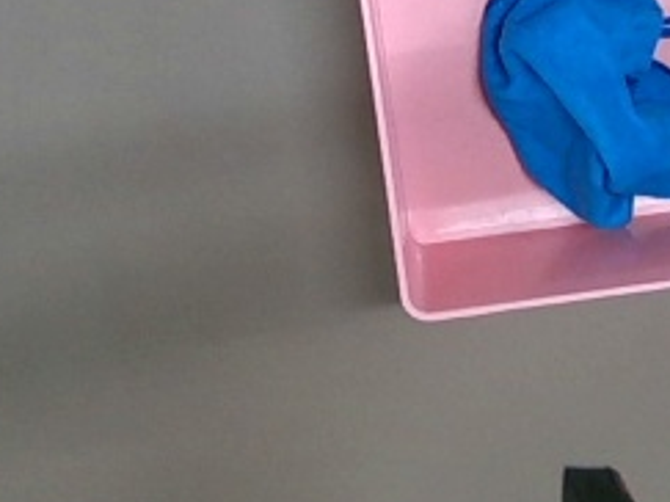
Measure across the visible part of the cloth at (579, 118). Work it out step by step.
True size ≈ 11.7 cm
Edge pixels: (532, 174), (667, 18)
Apparent size = √((667 − 532)² + (174 − 18)²) = 206 px
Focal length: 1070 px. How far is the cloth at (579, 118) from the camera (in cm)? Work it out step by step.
Depth = focal length × true size ÷ apparent size = 1070 × 11.7 ÷ 206 = 60.8 cm
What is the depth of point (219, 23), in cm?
62.9
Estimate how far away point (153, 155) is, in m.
0.642
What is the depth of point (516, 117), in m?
0.612
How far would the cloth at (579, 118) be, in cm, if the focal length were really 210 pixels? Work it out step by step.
Depth = focal length × true size ÷ apparent size = 210 × 11.7 ÷ 206 = 11.9 cm
